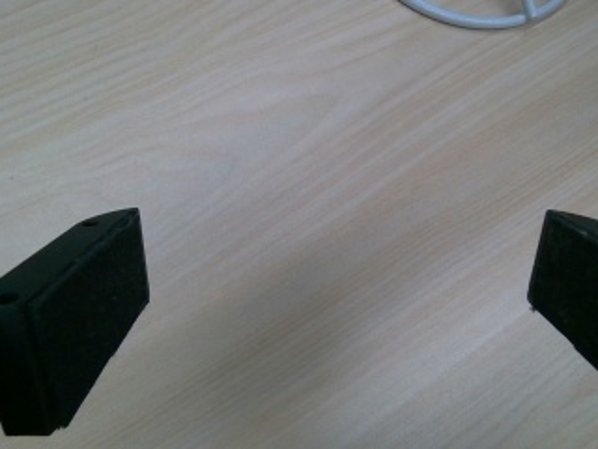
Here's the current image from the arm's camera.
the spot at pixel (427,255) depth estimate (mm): 178
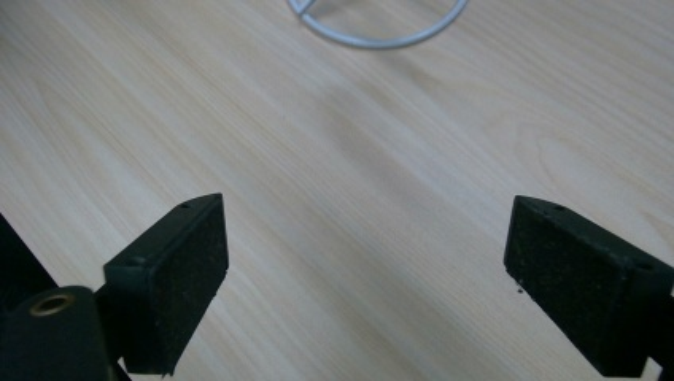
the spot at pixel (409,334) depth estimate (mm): 180
